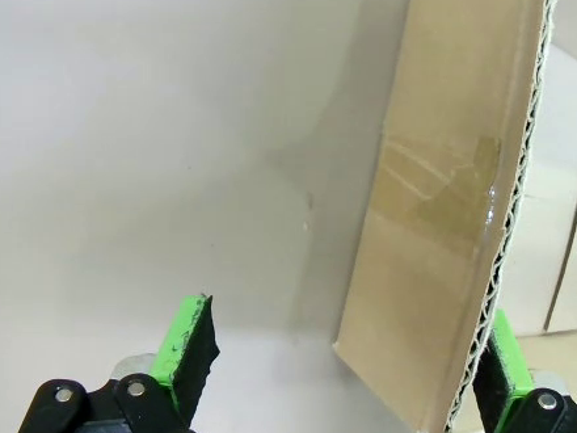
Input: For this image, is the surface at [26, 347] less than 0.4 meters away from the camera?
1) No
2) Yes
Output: 2
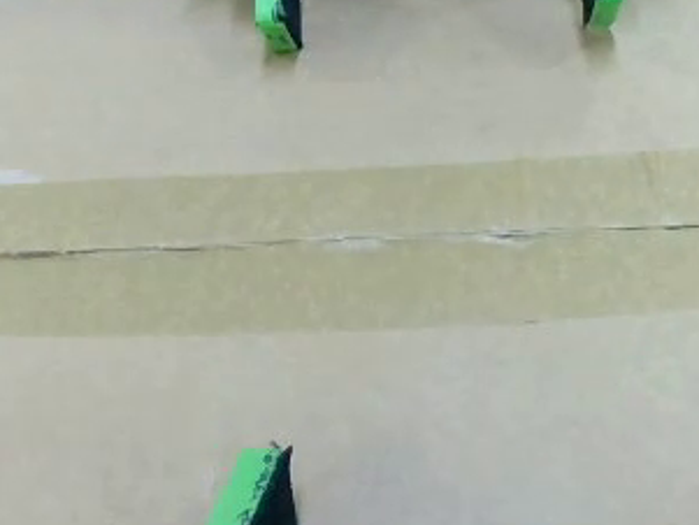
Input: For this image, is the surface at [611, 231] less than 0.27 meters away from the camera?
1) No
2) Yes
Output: 2
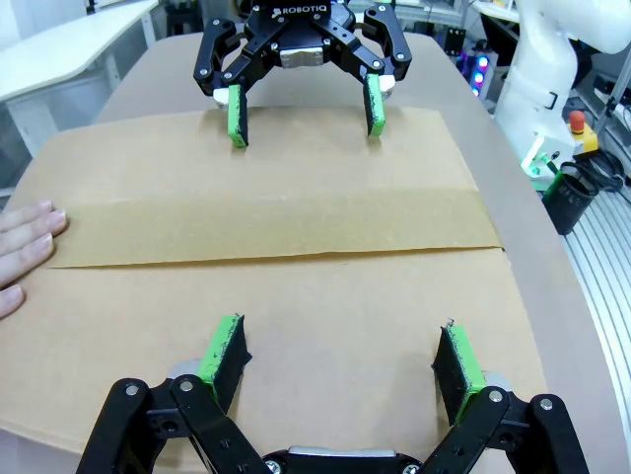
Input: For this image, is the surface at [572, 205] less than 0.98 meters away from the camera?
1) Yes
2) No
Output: 1
